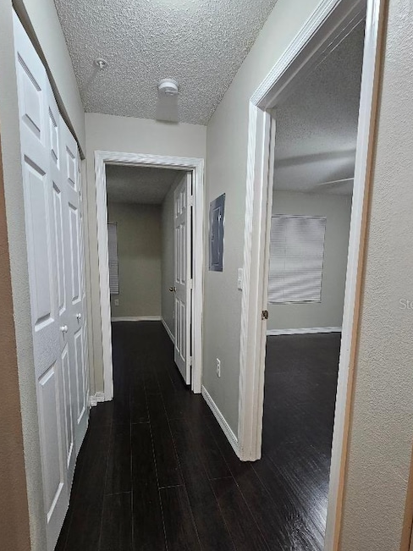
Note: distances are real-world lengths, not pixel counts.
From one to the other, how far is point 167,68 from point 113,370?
284cm

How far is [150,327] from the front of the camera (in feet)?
17.6

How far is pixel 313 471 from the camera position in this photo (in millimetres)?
1758

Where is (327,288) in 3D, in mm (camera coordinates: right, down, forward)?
(2095, 261, 5198)

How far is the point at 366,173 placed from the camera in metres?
0.93

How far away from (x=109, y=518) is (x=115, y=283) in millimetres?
4693

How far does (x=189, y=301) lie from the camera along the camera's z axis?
2791 mm

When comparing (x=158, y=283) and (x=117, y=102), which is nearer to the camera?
(x=117, y=102)

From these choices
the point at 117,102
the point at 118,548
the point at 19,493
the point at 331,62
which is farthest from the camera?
the point at 117,102

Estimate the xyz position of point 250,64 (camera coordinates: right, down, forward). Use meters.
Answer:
(0.24, -1.20, 1.84)

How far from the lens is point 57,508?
1183 mm

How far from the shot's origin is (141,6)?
150 cm

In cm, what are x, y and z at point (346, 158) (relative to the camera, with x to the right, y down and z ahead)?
(156, -128, 351)

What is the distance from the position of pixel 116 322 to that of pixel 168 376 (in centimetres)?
288

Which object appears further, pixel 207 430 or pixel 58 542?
pixel 207 430

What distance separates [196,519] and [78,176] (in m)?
2.27

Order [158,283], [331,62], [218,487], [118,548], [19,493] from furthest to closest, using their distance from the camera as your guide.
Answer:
1. [158,283]
2. [331,62]
3. [218,487]
4. [118,548]
5. [19,493]

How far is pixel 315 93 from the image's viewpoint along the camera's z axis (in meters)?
2.21

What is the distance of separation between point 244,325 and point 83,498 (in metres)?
1.34

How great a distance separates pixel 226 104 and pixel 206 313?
164 cm

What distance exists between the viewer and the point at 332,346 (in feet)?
14.7

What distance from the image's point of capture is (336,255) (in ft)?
16.9

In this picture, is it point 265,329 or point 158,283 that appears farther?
point 158,283
